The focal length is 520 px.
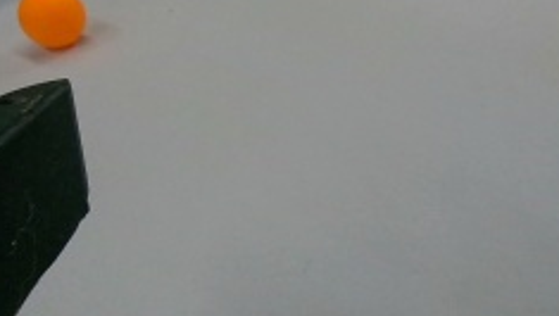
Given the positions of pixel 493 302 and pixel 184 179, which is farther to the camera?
pixel 184 179

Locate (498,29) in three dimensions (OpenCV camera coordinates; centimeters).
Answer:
(12.9, -7.5, 29.3)

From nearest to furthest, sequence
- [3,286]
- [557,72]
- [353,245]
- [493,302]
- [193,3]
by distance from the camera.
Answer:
[3,286]
[493,302]
[353,245]
[557,72]
[193,3]

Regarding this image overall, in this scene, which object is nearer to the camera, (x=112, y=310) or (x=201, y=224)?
(x=112, y=310)

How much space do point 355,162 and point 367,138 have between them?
0.058 feet

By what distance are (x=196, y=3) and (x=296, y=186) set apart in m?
0.214

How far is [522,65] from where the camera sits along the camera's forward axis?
261 mm

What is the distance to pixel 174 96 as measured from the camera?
277 mm

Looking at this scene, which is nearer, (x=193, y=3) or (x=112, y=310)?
(x=112, y=310)

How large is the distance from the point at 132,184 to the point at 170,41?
0.134 m

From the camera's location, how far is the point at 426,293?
0.548 feet

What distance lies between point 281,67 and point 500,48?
122mm

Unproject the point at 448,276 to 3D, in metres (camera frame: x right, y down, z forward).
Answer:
(0.055, 0.038, 0.170)

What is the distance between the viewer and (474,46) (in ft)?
0.926

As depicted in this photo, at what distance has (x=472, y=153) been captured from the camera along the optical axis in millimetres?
215

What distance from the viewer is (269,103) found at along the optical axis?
261 mm

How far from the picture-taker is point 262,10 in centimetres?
35.0

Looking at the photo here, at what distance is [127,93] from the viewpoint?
0.283 meters

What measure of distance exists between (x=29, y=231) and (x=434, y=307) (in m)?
0.126

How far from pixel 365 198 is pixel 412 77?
0.093 meters

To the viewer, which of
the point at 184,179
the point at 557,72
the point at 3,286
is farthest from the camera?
the point at 557,72

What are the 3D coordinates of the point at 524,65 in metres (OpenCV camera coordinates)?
(0.128, -0.048, 0.261)

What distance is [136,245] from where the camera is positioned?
198 mm
